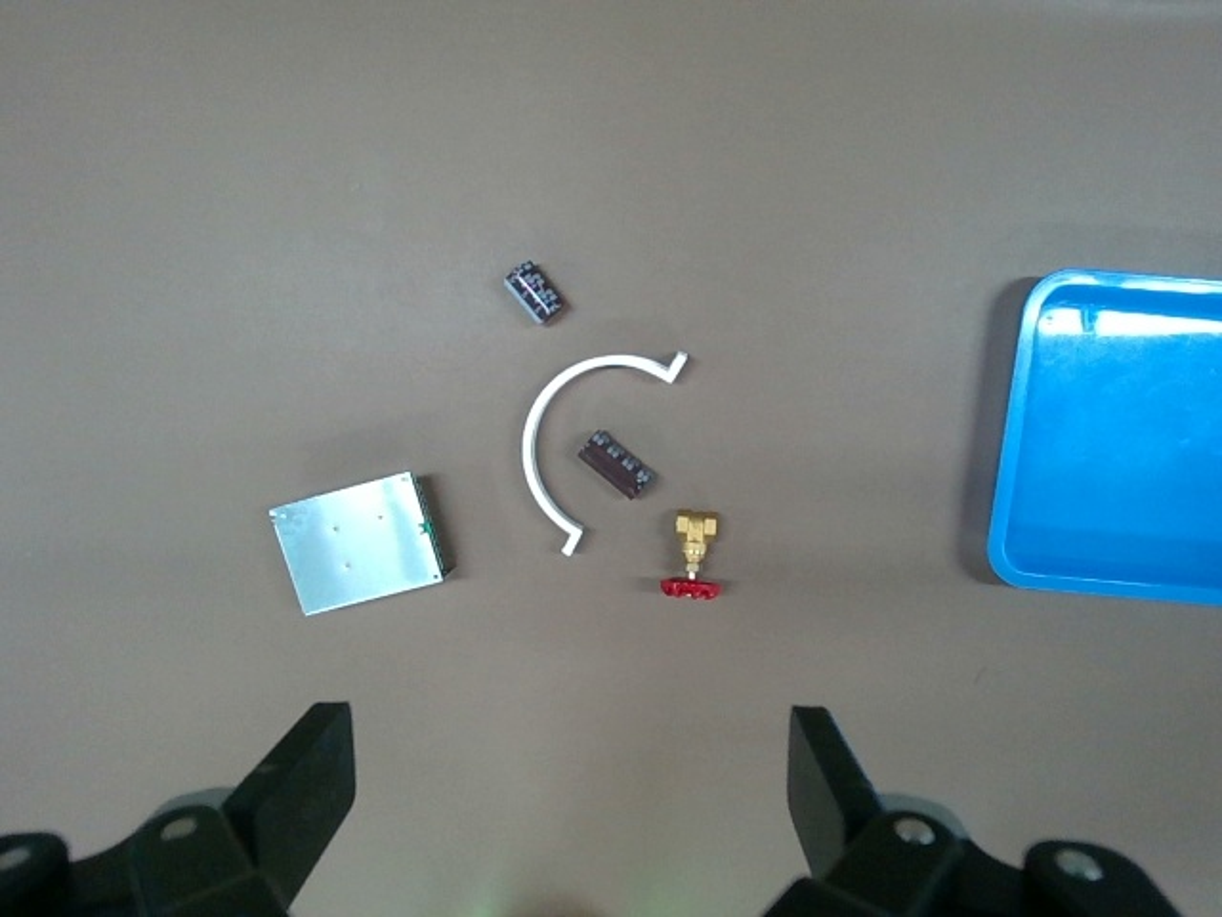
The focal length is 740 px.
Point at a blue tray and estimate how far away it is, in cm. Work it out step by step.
Position in the image: (1110, 478)
Edges: (1103, 593), (1129, 275)
Size in pixels = sqrt((1129 - 1103)^2 + (593 - 275)^2) = 319 px
Actual size ≈ 26.1 cm
Depth = focal length * actual size / size in pixels = 740 * 26.1 / 319 = 60.5 cm
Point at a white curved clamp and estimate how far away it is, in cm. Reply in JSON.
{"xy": [659, 371], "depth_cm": 61.6}
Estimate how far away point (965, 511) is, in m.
0.65
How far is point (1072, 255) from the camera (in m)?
0.61
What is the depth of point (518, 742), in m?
0.69
